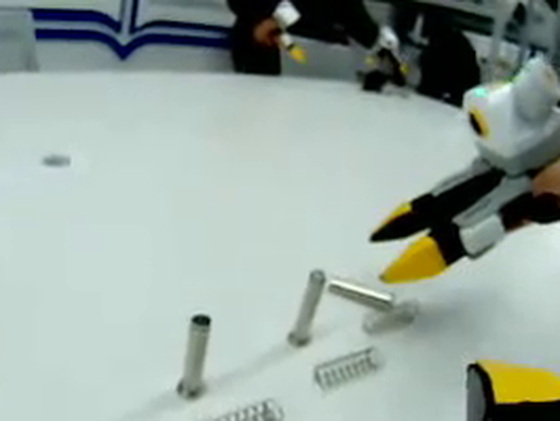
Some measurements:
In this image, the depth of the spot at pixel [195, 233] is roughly 42.5 centimeters.
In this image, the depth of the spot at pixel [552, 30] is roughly 282.6 centimeters.
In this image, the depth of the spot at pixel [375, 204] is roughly 58.7 centimeters.
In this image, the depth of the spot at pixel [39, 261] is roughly 32.4 centimeters.
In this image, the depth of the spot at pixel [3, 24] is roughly 91.3 centimeters.
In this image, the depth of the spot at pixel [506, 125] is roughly 29.6 centimeters.
